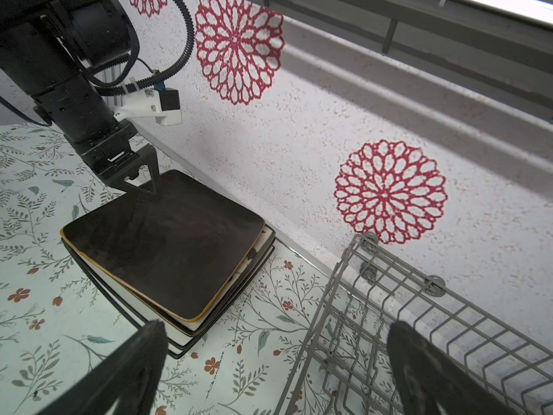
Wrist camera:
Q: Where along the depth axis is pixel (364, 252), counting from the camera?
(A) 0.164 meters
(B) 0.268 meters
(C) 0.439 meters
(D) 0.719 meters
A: C
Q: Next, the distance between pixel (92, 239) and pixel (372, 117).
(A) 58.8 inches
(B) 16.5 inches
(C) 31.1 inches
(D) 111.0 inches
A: B
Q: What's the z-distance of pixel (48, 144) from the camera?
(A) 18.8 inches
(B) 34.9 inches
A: A
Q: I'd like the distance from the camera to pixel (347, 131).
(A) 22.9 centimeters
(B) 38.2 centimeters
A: B
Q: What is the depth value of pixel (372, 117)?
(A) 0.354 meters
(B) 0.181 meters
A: A
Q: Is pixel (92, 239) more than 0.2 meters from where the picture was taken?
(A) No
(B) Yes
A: B
